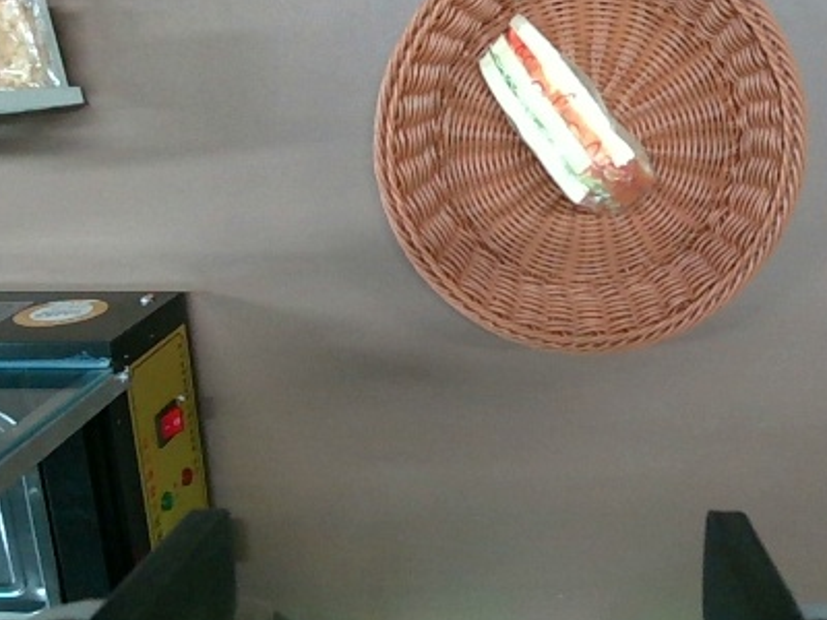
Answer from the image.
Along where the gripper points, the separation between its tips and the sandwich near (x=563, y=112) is 36 centimeters.
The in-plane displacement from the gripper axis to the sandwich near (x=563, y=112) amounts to 3 centimeters to the right and 9 centimeters up.
